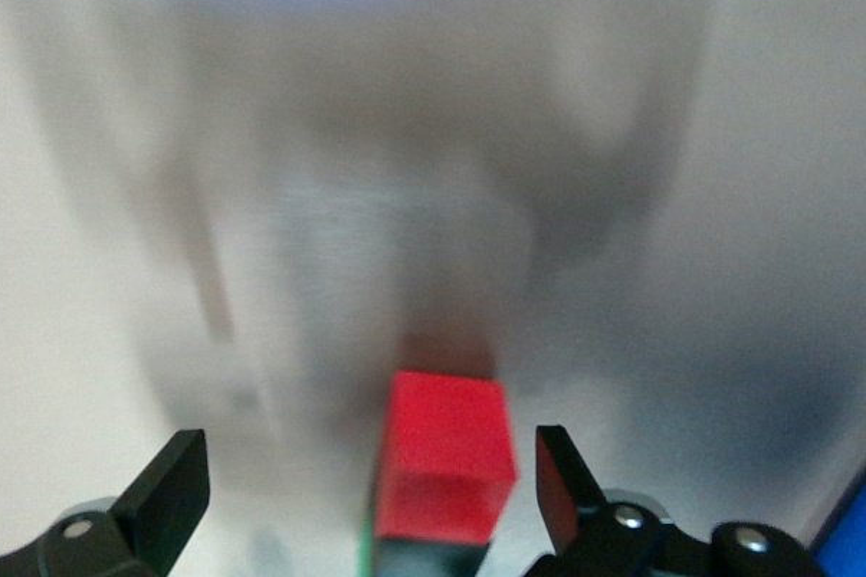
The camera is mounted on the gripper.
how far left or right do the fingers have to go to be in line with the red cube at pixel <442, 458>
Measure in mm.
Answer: right: 20 mm
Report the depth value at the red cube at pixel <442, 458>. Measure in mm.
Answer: 162 mm
